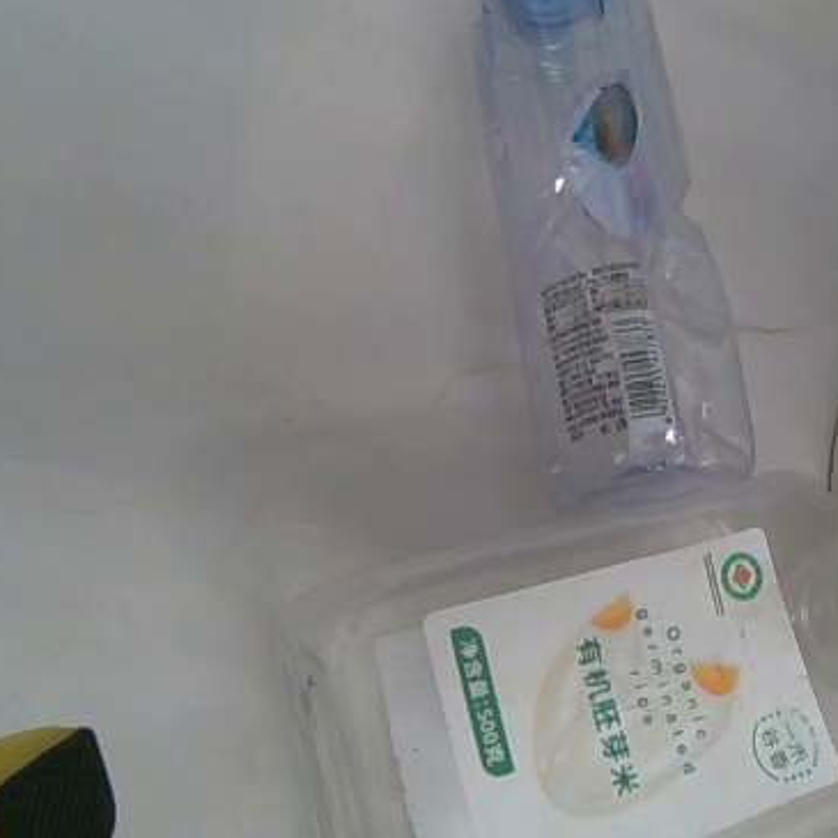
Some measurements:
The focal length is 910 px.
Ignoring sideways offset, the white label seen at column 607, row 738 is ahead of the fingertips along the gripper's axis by 3 inches.
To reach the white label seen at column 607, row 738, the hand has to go right.
